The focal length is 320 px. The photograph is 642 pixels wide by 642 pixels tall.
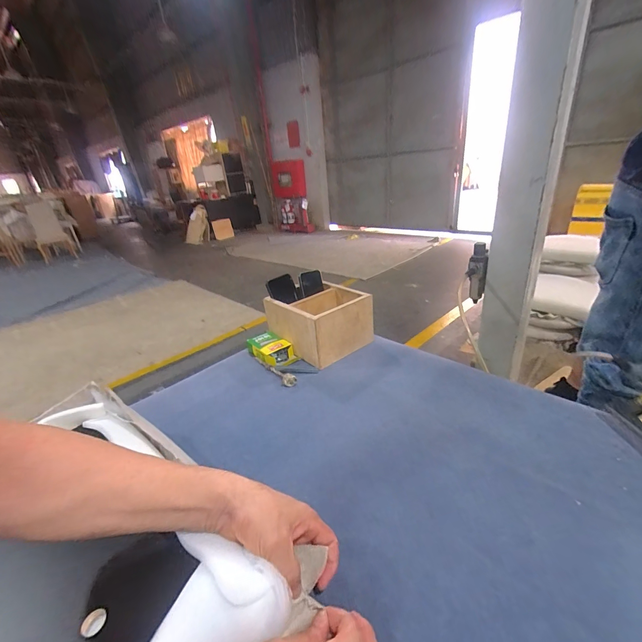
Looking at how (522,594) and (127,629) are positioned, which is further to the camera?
(522,594)

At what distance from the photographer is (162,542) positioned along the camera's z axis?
36.1 centimetres

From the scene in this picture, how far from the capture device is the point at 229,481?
0.349 meters

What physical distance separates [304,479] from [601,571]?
36.0cm

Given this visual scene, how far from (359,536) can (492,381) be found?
430 millimetres

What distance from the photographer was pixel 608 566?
0.358 m

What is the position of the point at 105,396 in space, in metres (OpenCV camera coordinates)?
(-0.375, 0.131, 0.561)

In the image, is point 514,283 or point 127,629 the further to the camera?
point 514,283

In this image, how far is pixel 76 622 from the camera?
0.304 m

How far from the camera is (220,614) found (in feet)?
0.920

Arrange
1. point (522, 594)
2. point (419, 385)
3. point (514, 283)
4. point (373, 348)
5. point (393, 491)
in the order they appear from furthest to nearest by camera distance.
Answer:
point (514, 283)
point (373, 348)
point (419, 385)
point (393, 491)
point (522, 594)

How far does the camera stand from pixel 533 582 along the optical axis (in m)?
0.352

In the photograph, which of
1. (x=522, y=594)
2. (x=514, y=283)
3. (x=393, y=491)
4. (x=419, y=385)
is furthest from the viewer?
(x=514, y=283)

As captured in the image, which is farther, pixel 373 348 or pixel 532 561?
pixel 373 348

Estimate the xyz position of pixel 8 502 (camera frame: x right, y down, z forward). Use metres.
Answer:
(-0.267, 0.156, 0.276)

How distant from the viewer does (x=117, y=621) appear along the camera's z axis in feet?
0.981

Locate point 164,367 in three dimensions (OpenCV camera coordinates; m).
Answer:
(-1.121, 0.332, 2.304)

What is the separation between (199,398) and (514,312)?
1029mm

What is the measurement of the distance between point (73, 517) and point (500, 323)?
1.231m

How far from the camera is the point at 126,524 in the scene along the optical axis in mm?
320

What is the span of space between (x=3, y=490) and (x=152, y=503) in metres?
0.119

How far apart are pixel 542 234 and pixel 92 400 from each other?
1217 mm

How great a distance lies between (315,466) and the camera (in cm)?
50.7
